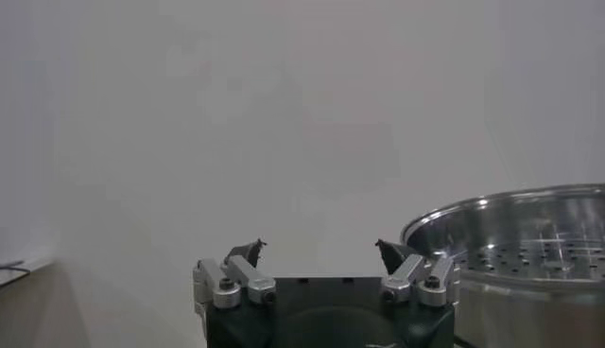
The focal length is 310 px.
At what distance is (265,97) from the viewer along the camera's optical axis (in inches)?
22.77

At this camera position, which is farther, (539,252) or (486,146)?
(486,146)

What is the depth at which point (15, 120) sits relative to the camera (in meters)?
0.578

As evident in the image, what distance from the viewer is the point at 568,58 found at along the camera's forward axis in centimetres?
58.8

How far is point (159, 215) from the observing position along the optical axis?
0.605 m

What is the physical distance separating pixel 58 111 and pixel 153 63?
0.203 m

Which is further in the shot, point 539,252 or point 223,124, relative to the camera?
point 223,124

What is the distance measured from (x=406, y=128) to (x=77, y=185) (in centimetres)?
64.3

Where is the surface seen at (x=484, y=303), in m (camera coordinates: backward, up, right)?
(-0.241, -0.100, 0.141)

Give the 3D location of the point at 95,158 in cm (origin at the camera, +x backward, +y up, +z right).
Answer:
(-58.9, 3.2, -39.8)

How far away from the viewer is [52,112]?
1.893 feet

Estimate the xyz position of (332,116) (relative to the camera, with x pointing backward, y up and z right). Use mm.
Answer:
(-584, 109, 53)

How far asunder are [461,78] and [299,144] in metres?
0.330

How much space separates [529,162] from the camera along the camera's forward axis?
61.0 cm

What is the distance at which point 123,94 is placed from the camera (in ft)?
1.886

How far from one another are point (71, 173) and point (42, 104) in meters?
0.136

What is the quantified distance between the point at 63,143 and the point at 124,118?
12.7 centimetres

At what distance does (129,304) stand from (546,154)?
89.1cm

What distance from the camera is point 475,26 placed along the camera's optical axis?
1.869ft

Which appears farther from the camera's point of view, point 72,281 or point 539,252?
point 72,281

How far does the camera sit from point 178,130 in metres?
0.585
